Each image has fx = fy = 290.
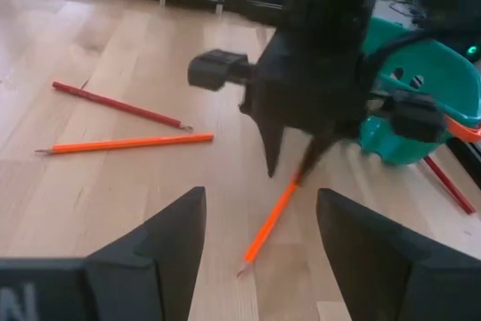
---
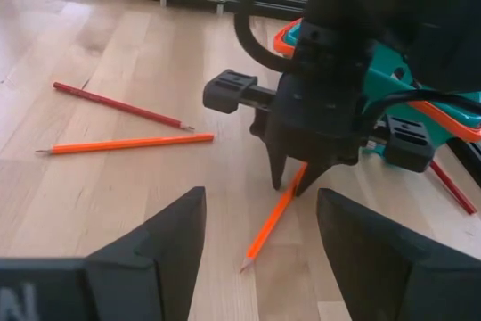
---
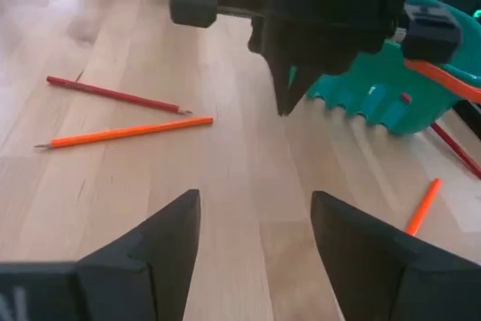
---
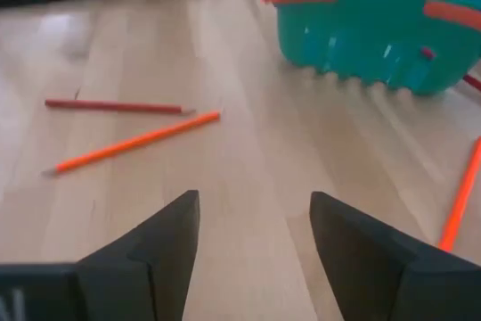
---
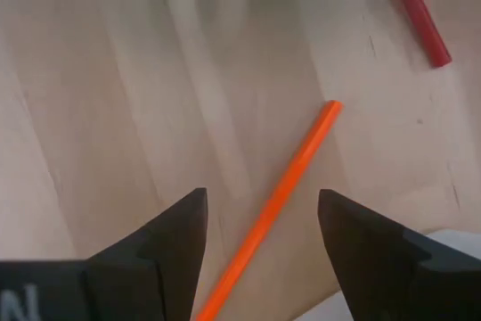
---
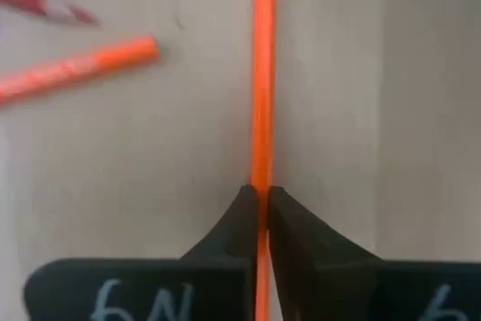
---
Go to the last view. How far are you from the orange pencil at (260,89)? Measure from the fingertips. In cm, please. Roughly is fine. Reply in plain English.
roughly 4cm
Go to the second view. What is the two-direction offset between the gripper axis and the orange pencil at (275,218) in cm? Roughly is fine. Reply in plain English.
You'd go 3cm to the right and 9cm down.
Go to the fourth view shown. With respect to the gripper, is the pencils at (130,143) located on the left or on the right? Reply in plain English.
Pretty sure it's left.
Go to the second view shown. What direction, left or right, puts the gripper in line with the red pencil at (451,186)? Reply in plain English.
Easy: right.
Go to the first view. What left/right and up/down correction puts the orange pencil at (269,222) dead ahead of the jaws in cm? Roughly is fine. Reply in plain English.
About 2cm to the right and 9cm down.
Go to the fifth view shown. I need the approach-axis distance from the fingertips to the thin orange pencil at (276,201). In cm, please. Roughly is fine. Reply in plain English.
The thin orange pencil at (276,201): 3cm.
